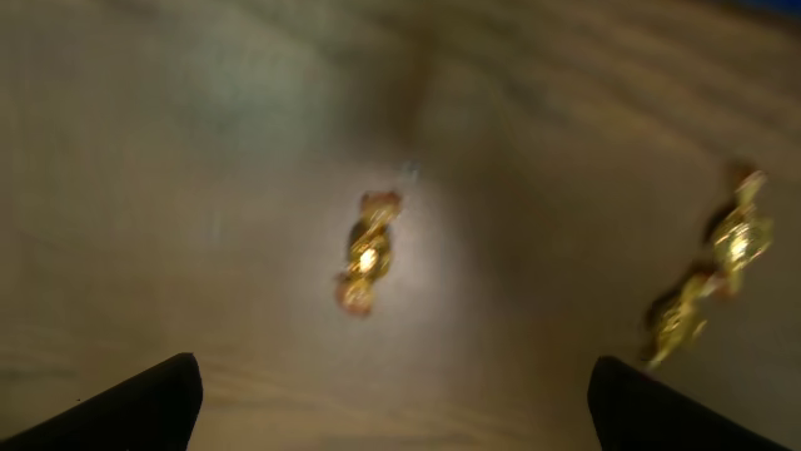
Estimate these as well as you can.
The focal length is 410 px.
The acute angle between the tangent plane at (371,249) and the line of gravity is 89 degrees.
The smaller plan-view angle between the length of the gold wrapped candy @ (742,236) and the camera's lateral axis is 67 degrees.
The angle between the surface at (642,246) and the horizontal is 0 degrees.
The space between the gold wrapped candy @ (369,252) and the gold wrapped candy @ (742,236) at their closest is 139 millimeters.
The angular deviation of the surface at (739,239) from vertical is 88 degrees.
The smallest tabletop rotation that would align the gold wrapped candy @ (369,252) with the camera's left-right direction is 75 degrees.
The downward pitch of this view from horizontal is 71 degrees.
